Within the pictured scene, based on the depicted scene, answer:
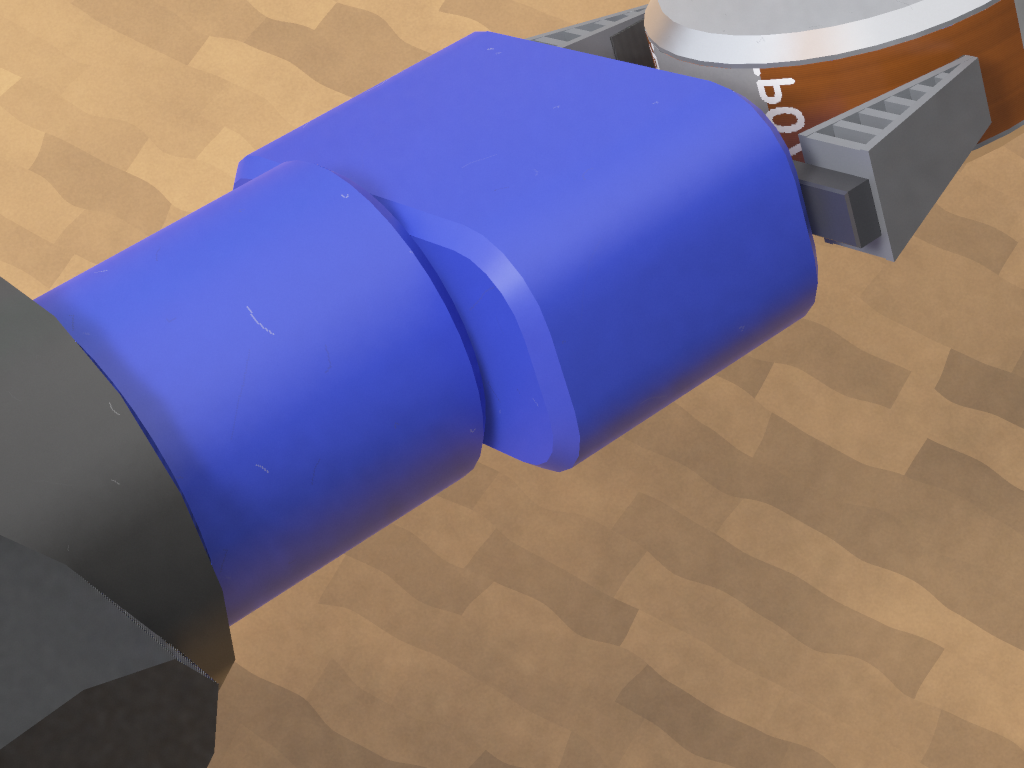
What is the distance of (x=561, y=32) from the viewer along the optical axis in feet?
1.734

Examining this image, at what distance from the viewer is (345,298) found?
0.418m

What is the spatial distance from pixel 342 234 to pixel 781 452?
0.753 ft

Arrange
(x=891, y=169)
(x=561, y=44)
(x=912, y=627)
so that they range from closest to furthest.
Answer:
(x=891, y=169) → (x=561, y=44) → (x=912, y=627)

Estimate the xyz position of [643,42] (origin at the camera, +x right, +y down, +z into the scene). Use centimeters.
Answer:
(2.8, -7.3, 52.9)

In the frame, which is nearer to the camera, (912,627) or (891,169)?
(891,169)

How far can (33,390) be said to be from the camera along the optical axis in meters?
0.390

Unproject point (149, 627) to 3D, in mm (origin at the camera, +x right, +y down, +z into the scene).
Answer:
(-57, 38, 394)

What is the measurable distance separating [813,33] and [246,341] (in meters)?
0.130

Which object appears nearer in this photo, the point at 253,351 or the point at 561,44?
the point at 253,351

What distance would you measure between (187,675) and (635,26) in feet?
0.661

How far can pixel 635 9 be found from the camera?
532 millimetres

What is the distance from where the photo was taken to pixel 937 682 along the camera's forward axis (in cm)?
59.9

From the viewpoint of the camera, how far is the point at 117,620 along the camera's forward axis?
377 mm

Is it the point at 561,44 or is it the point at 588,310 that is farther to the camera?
the point at 561,44

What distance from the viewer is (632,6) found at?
68.8cm

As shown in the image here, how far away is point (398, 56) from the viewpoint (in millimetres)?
681

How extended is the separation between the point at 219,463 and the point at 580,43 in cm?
15.6

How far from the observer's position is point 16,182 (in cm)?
66.5

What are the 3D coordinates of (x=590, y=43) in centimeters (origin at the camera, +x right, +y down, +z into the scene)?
(1.6, -7.1, 52.2)

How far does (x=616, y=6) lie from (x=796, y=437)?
0.139 metres

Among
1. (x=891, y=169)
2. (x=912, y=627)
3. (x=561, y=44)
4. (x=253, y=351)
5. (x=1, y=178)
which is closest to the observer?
(x=253, y=351)

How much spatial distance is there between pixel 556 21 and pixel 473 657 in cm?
18.7
